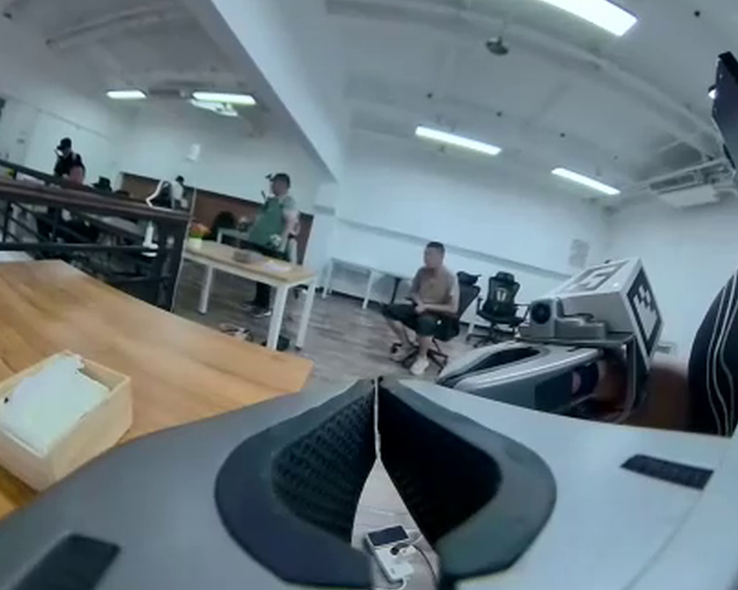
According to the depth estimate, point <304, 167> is 499 cm from the camera.
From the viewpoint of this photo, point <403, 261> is 517 cm away.
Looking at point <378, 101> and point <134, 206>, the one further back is point <378, 101>.
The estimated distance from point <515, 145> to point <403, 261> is 294 cm.
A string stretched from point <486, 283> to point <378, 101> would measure 382 cm.
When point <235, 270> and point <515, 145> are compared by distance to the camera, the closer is point <235, 270>.
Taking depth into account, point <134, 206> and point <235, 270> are 81 cm apart.
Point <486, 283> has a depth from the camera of 517 cm.
